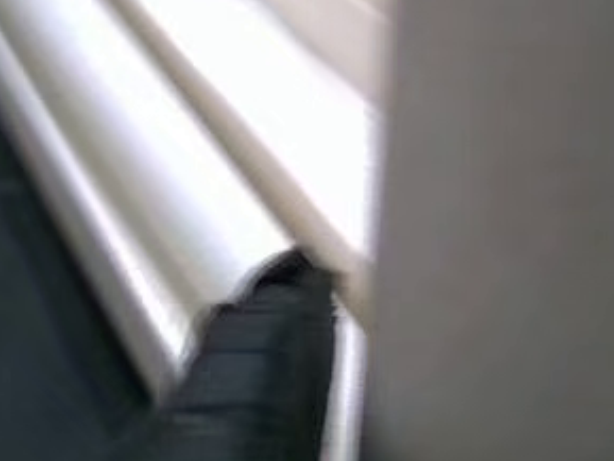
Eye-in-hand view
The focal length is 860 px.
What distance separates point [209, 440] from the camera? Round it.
About 7 cm

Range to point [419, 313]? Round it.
About 6 cm

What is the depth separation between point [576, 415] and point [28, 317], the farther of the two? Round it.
About 19 cm

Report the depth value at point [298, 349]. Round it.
About 8 cm

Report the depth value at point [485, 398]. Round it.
About 6 cm

